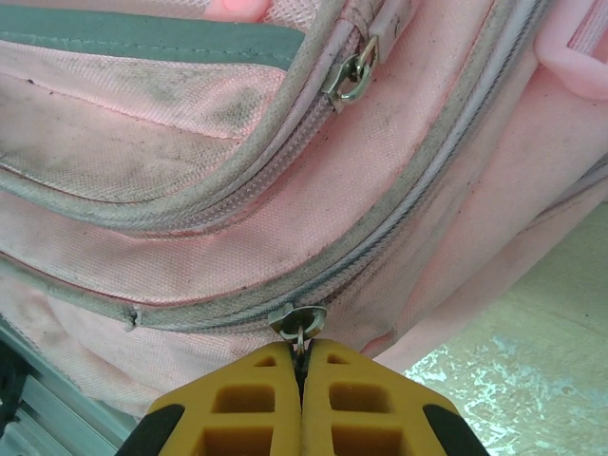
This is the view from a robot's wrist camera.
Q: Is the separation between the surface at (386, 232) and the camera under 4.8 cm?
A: nope
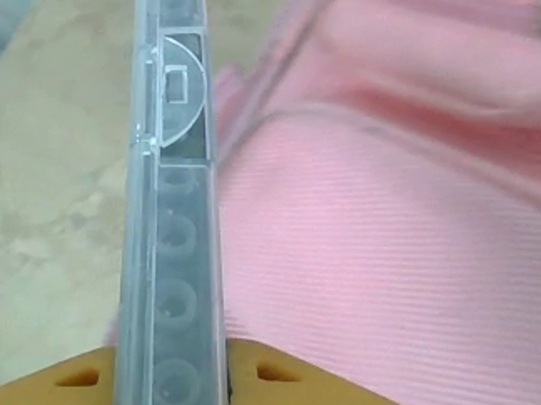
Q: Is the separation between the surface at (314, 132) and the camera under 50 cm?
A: yep
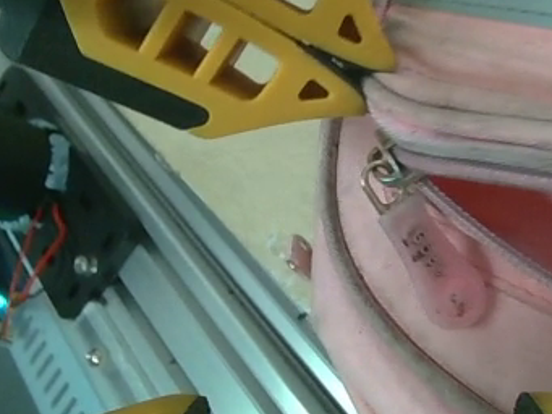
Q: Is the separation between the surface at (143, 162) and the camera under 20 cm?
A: nope
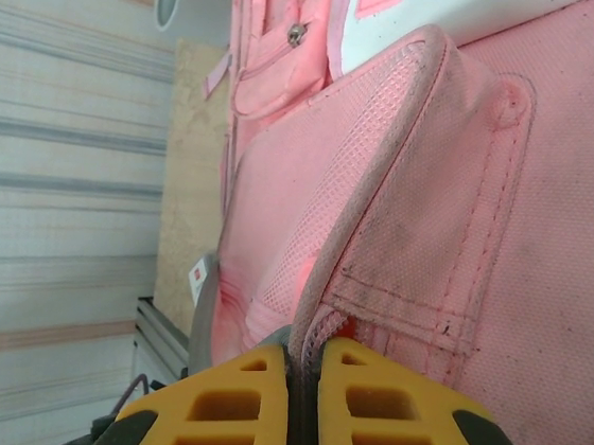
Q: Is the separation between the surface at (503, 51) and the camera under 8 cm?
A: nope
